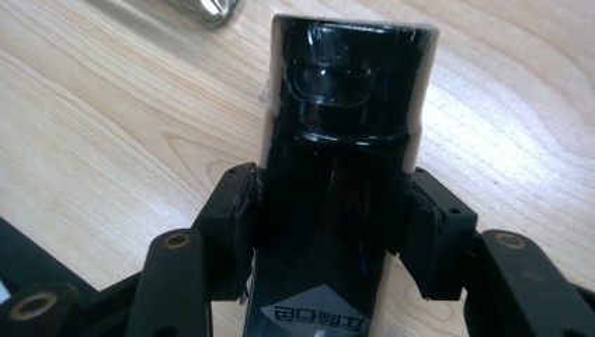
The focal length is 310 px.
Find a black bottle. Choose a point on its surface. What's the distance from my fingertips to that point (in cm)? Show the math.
Where the fingertips would meet: at (320, 191), depth ≈ 11.2 cm
Black bottle: at (350, 68), depth ≈ 6.4 cm
Forward = object depth - fingertip depth = 6.4 - 11.2 = -4.8 cm
Right of the fingertips ≈ 0.2 cm
Down from the fingertips ≈ -2.9 cm
Straight-line distance = √(forward² + right² + down²) = √((-4.8)² + 0.2² + (-2.9)²) = 5.6 cm
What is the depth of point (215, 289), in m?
0.08
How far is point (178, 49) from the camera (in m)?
0.17
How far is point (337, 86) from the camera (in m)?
0.07
